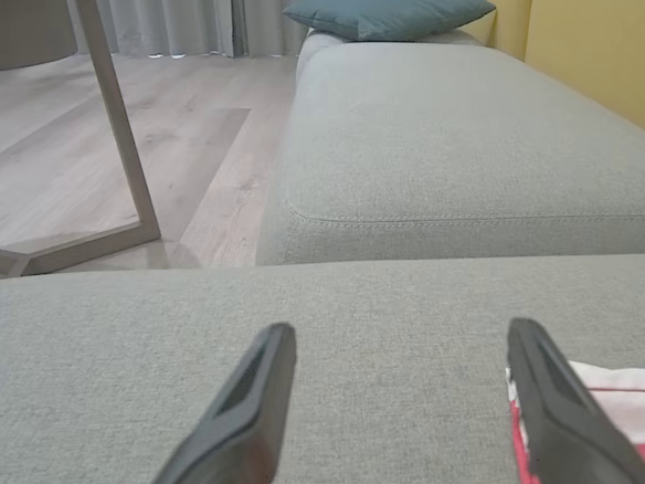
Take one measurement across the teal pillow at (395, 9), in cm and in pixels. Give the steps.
Actual size ≈ 64.8 cm
Endpoints: (284, 9), (493, 9)
Size in the image = 493 - 284 = 209 px
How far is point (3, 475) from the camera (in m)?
0.217
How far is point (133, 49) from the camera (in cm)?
329.1
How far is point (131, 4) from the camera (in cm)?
317.6
